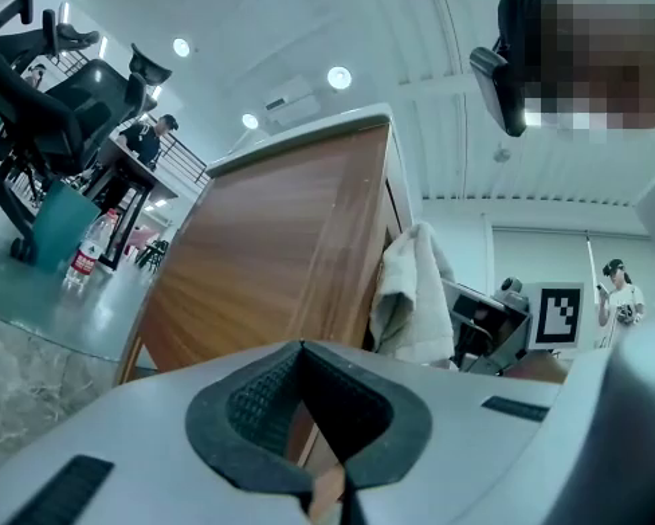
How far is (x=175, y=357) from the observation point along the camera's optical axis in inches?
8.17

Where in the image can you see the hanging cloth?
(415, 298)

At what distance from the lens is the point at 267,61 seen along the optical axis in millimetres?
3955

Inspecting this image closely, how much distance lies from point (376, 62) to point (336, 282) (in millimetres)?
2452

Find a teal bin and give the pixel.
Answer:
(57,232)

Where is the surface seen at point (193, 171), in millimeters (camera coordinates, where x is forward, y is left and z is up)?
(5651, 4580, 3129)

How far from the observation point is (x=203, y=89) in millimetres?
4690

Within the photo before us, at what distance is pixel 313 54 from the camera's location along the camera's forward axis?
12.083 feet

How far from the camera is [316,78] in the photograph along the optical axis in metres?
4.32

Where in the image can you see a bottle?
(86, 258)

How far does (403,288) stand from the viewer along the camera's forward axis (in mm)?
161

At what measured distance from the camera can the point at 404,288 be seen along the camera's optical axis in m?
0.16

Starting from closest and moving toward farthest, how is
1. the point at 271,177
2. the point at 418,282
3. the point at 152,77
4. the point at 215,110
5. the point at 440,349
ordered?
the point at 440,349 < the point at 418,282 < the point at 271,177 < the point at 152,77 < the point at 215,110

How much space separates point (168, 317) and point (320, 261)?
262 mm

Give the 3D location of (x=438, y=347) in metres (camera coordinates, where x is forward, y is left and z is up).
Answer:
(0.142, -0.083, -0.064)

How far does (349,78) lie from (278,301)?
5635 mm

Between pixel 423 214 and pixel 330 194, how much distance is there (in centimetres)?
394.0

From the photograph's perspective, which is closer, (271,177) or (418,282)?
(418,282)

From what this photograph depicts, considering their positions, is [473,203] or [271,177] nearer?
[271,177]

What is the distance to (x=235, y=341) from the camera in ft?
0.59
